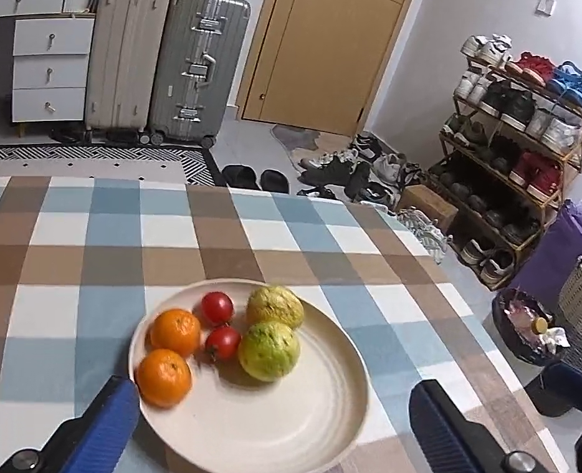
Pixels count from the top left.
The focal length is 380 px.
How far away from the viewer does the spot at pixel (x=109, y=200) sit? Report lengths in cm. Number only.
Answer:
46.0
Compute the depth of the plate located at (x=284, y=434) in camera coordinates. Report lengths in cm. Number only.
Answer:
27.1
What is the depth value of the spot at pixel (x=138, y=58)? Report lengths in cm. Number only.
Answer:
142.6
Work out how far the spot at pixel (x=199, y=454) is from the camera's viewpoint. Report lengths in cm. Number only.
Answer:
22.8
Please compare the checked table located at (x=47, y=285) and the spot at pixel (x=438, y=93) and say which is nearer to the camera.
Answer:
checked table located at (x=47, y=285)
